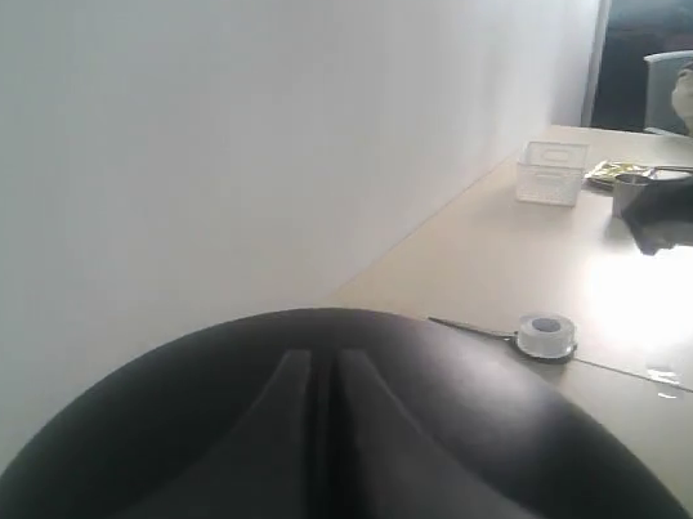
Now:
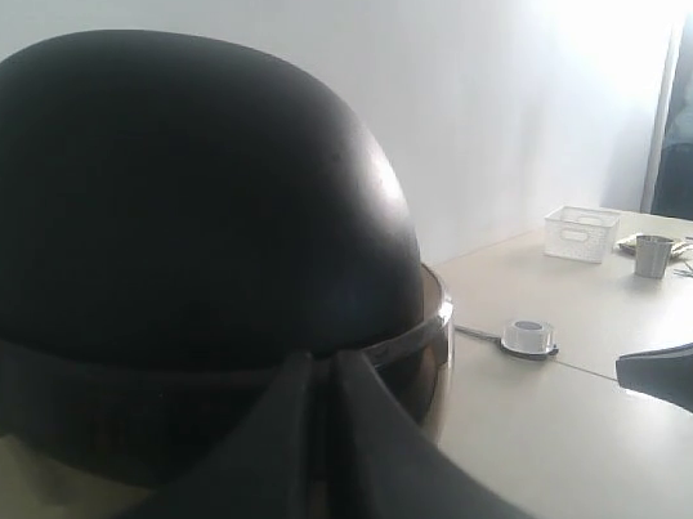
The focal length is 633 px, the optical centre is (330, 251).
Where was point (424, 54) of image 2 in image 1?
[391, 6]
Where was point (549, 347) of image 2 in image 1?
[569, 345]
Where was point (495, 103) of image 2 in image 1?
[459, 43]
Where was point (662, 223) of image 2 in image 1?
[621, 141]
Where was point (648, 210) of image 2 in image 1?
[590, 118]
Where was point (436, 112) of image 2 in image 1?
[405, 70]
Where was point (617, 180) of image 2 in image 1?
[564, 93]
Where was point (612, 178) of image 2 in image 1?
[559, 92]
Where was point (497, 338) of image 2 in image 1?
[510, 337]
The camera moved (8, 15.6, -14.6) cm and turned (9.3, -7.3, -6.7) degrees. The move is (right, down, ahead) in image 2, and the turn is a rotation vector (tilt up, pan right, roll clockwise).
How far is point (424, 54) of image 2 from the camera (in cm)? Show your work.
In image 1: (391, 6)
Lens distortion: small
Corrected for the turn = (391, 6) rotated by (-9.3, 7.3, 6.7) degrees = (491, 127)
Disparity in y = 127 - 54 = 73 px
Pixels from centre = 127 - 251 = -124 px
Depth = (focal length * move down - pixels from centre * move ahead) / disparity = (633 * 15.6 - (-124) * (-14.6)) / 73 = (9874.8 - 1810.4) / 73 = 8064.4 / 73 = 110.5 cm
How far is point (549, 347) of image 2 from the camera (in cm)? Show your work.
In image 1: (569, 345)
Lens distortion: small
Corrected for the turn = (569, 345) rotated by (-9.3, 7.3, 6.7) degrees = (659, 498)
Disparity in y = 498 - 347 = 151 px
Pixels from centre = 498 - 251 = 247 px
Depth = (focal length * move down - pixels from centre * move ahead) / disparity = (633 * 15.6 - 247 * (-14.6)) / 151 = (9874.8 - (-3606.2)) / 151 = 13481 / 151 = 89.3 cm
